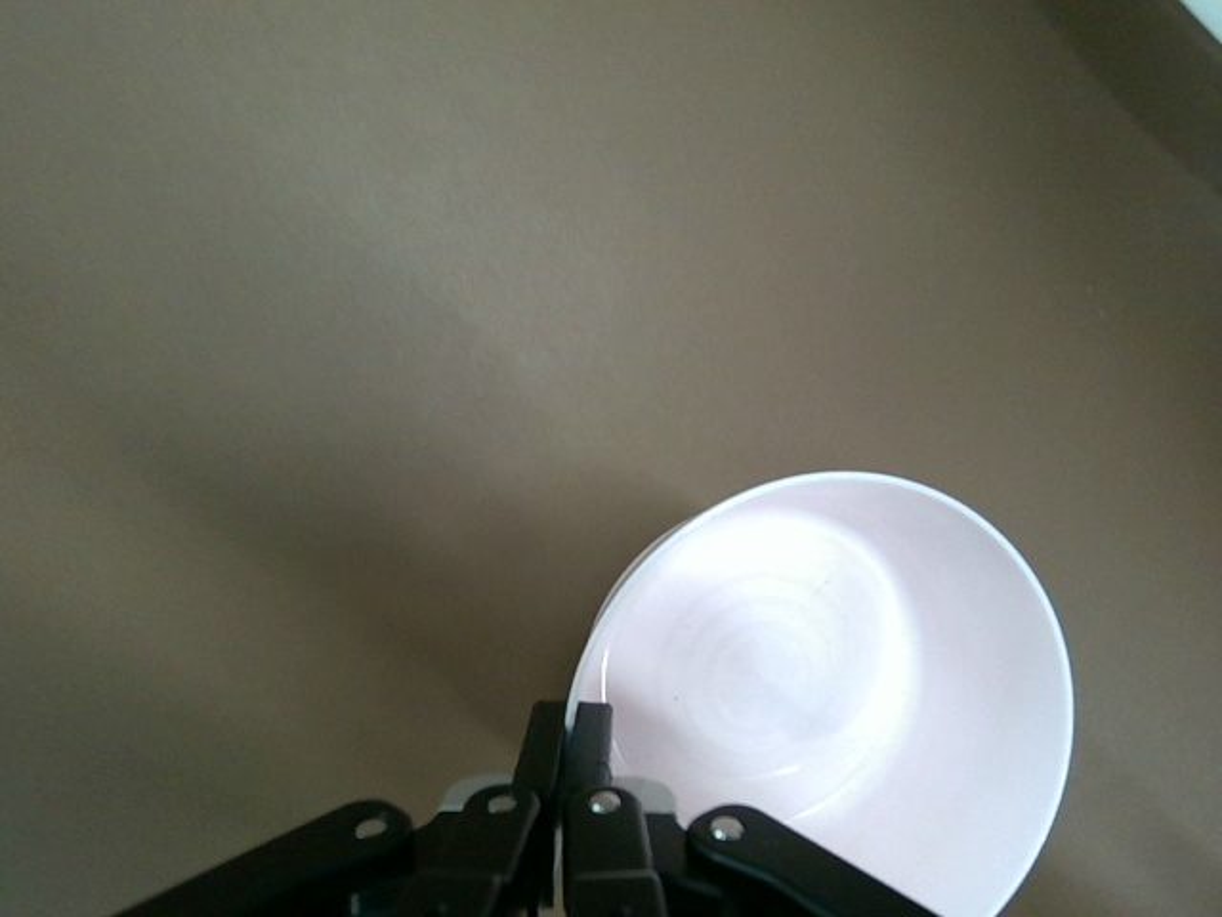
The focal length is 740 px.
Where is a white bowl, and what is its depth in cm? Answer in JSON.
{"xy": [833, 658], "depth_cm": 20.0}
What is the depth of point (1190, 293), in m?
0.343
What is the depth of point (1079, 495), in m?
0.347
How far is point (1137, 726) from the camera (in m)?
0.371
